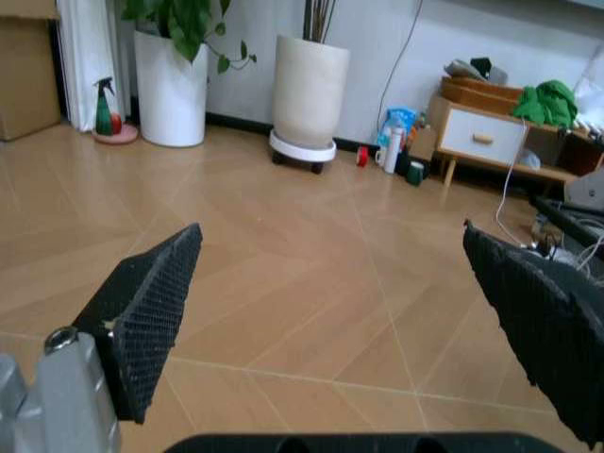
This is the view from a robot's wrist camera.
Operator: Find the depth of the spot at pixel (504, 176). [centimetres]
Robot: The distance between the lens and the spot at pixel (504, 176) is 216.4 cm.
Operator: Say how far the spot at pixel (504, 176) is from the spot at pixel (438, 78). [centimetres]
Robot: Between the spot at pixel (504, 176) and the spot at pixel (438, 78), the distance is 73.2 cm.
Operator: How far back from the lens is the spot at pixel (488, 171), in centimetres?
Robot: Relative to the camera, the spot at pixel (488, 171) sits at a depth of 219.9 cm.
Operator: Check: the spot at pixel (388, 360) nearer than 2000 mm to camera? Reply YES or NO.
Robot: YES.
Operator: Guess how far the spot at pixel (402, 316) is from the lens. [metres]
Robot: The camera is separated from the spot at pixel (402, 316) by 0.933 m.
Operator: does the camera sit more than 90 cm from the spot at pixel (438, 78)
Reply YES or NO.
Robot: YES.
